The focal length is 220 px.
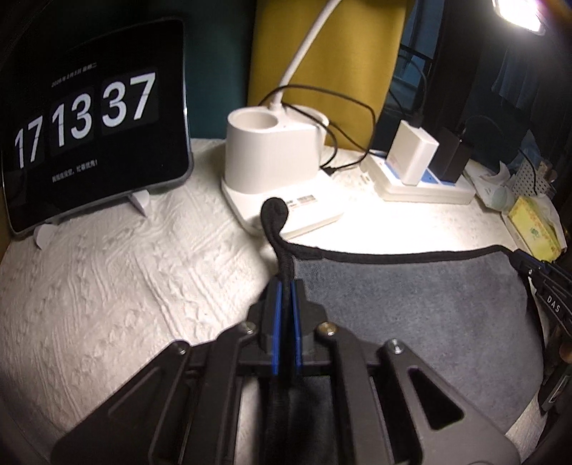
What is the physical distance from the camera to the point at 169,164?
0.172 m

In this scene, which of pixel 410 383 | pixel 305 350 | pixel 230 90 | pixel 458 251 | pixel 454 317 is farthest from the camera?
pixel 230 90

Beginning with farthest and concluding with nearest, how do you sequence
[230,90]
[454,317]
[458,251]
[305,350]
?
[230,90], [458,251], [454,317], [305,350]

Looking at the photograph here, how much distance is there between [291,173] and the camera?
18.4 cm

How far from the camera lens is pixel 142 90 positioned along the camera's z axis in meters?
0.136

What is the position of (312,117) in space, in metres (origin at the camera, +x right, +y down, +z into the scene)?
(0.023, -0.093, 0.161)

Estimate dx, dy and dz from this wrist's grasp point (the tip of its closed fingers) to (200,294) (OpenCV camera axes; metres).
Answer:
(-0.053, 0.006, -0.002)

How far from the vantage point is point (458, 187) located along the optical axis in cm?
23.2

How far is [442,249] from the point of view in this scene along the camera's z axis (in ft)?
0.597

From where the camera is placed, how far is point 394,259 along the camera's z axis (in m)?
0.156

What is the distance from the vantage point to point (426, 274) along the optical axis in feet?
0.492

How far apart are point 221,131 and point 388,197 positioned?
0.212 meters

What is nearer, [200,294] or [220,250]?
[200,294]

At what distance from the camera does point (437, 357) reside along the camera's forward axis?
0.335 feet

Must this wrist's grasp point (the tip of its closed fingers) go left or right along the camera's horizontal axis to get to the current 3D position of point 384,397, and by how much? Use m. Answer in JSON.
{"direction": "right", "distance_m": 0.034}

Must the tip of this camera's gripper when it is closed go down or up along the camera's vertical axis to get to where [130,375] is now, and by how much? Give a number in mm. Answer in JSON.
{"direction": "down", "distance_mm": 51}

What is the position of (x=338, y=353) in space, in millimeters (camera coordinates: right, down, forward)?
(18, 42, 65)

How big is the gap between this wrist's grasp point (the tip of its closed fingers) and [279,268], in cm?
1.2

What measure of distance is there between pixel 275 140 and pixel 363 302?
130mm

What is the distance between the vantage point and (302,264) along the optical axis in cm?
14.3

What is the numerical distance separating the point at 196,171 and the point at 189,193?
0.035 m

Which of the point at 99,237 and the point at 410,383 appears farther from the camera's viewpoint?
the point at 99,237

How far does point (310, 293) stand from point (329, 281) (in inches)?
0.63

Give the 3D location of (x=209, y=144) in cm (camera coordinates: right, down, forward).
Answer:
(-9.3, -10.8, 24.7)

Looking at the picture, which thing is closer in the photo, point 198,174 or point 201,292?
point 201,292

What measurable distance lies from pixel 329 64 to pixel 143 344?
26.8 cm

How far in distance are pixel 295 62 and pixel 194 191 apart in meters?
0.145
